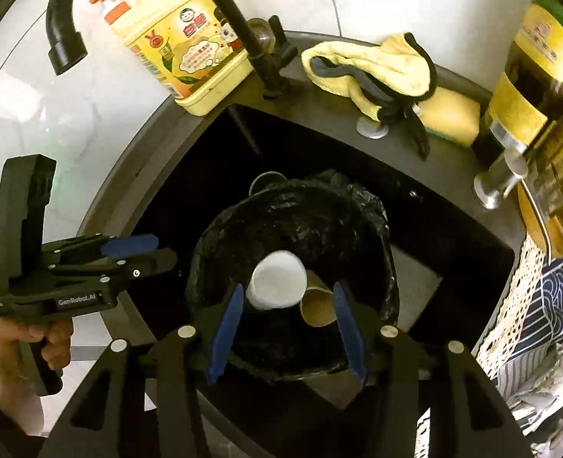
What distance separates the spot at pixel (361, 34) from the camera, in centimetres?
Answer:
Roughly 20.9 centimetres.
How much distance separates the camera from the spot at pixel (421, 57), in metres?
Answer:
Close to 0.165 metres.
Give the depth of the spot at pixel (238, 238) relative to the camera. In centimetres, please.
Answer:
That's 33.4 centimetres.
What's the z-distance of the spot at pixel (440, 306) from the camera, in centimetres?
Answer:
Close to 28.6 centimetres.
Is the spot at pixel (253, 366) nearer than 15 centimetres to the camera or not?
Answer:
No
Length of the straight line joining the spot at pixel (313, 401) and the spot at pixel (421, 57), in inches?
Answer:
Roughly 19.0 inches in a straight line.
